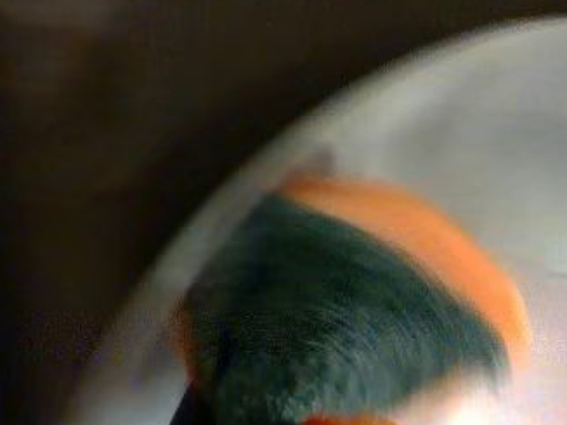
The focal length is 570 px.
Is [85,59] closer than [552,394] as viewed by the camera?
Yes

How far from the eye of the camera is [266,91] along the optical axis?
0.098 meters

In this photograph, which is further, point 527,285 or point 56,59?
point 527,285

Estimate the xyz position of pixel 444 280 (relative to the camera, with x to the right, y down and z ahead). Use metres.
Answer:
(0.033, 0.014, 0.120)

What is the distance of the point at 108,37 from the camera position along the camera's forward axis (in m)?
0.085

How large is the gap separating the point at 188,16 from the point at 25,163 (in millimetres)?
35

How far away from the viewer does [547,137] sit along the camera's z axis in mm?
126

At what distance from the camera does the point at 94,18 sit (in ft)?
0.273

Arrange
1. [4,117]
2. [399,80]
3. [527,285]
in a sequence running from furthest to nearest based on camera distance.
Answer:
[527,285], [399,80], [4,117]

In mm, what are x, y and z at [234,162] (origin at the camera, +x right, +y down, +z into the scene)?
(-9, -9, 99)

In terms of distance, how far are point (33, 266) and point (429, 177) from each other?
0.257ft

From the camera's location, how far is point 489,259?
0.131 metres

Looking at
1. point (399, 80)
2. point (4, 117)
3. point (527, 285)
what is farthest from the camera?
point (527, 285)

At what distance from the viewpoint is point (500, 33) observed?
11.6 centimetres

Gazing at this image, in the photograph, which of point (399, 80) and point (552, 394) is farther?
point (552, 394)

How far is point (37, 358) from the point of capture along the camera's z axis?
9.1 centimetres

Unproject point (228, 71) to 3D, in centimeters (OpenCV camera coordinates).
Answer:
(-0.9, -2.4, 9.4)

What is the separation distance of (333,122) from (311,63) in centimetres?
1.2

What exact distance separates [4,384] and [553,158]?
0.393ft

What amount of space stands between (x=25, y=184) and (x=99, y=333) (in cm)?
2.9

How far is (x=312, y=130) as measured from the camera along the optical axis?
0.342ft

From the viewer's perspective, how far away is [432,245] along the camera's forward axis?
4.67 inches
